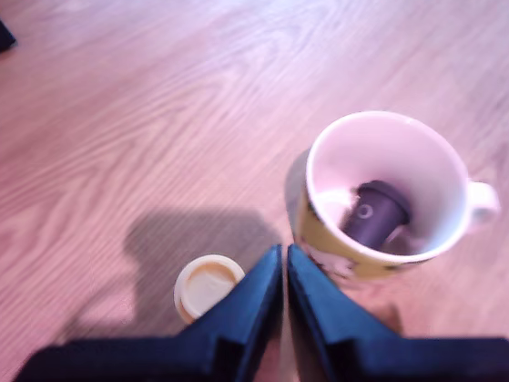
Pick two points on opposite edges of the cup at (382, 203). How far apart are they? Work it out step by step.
Actual span ~ 7.9 cm
Edge pixels: (316, 137), (435, 256)
Span in pixels = sqrt((435 - 316)**2 + (256 - 137)**2) = 168 px
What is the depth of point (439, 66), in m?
0.360
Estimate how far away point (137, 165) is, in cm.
28.3
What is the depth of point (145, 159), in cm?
28.7
